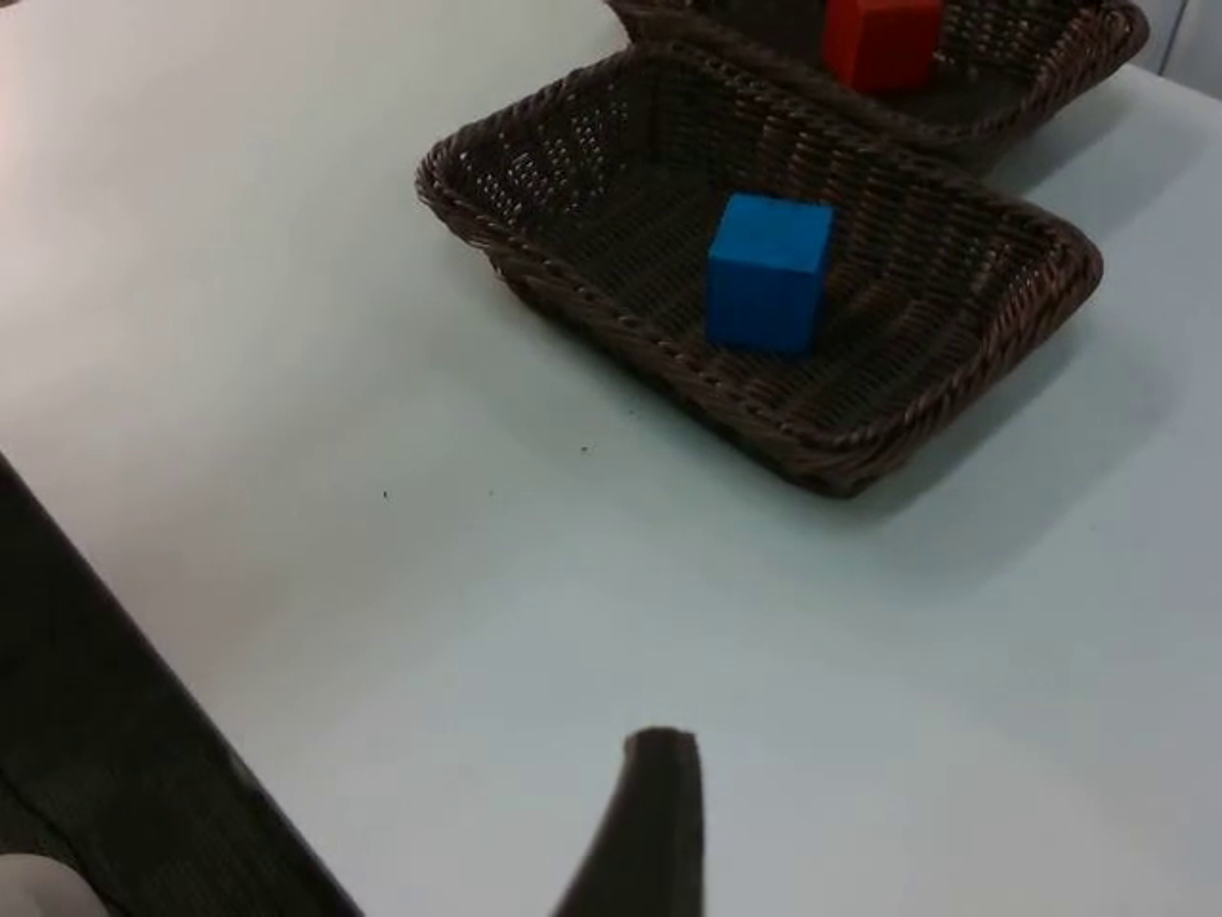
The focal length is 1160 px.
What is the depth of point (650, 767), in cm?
10.3
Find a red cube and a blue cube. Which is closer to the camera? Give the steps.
Red cube: at (881, 42), depth ≈ 65.5 cm
Blue cube: at (770, 249), depth ≈ 52.1 cm
Comparison: 52.1 < 65.5
Closer: blue cube
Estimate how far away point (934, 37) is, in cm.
66.0
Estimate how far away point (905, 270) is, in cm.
57.8
